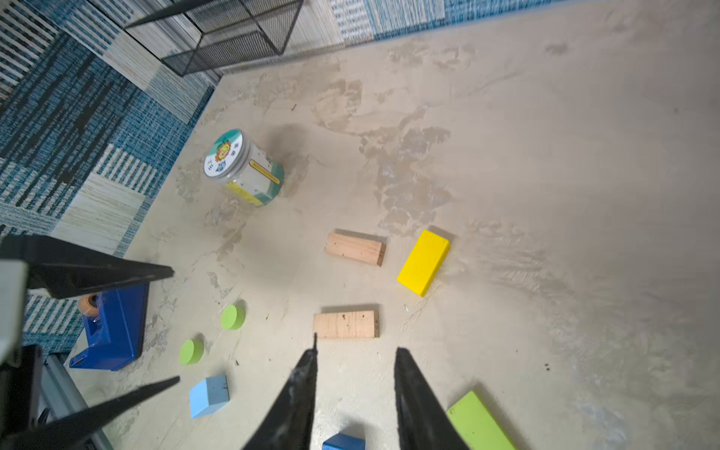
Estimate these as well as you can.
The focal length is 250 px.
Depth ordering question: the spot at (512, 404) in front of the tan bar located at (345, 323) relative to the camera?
Yes
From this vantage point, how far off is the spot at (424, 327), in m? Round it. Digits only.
0.25
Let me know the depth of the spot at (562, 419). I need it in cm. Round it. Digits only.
19
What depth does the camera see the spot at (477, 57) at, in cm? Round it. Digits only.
35
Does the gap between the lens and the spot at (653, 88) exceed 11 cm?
Yes
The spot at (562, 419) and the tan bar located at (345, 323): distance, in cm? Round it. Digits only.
19
